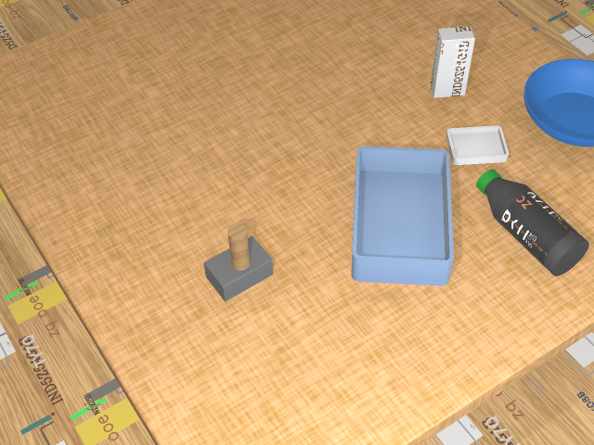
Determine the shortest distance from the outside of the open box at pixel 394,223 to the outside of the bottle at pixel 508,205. About 34mm
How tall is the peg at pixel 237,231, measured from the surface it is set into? About 59mm
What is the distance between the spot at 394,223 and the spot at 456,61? About 247mm
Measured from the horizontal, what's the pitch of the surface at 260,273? About 90 deg
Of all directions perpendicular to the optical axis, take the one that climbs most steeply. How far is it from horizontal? About 38 deg
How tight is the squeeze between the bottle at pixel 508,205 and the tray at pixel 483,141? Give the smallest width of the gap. About 43mm
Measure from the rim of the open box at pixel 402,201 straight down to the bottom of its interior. About 40mm
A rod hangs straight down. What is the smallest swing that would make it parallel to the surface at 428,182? About 90 deg
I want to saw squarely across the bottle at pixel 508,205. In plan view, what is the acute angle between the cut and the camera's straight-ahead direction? About 56 deg
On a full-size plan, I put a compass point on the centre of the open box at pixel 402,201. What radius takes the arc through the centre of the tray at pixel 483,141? About 166mm
